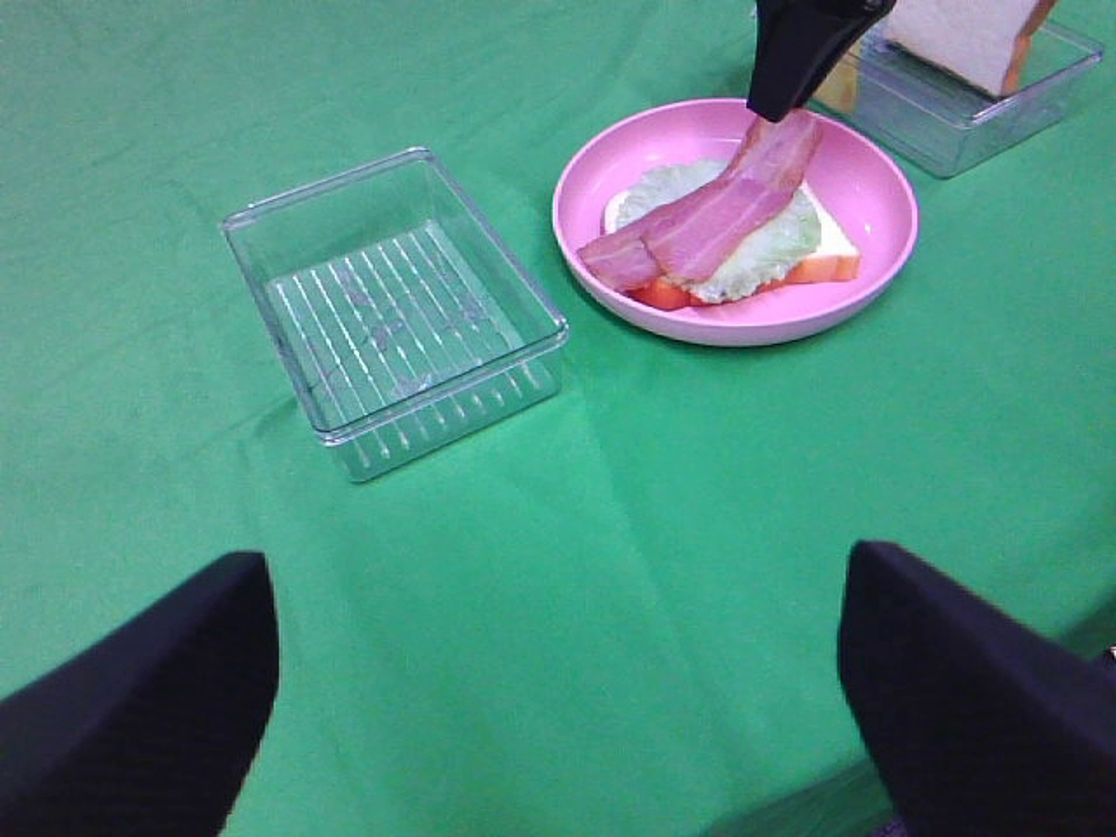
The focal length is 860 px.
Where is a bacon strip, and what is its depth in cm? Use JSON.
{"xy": [680, 243], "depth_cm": 48.9}
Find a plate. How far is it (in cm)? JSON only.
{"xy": [862, 187], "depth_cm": 53.4}
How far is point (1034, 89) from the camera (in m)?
0.54
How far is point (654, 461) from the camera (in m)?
0.43
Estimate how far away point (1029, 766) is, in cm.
7.9
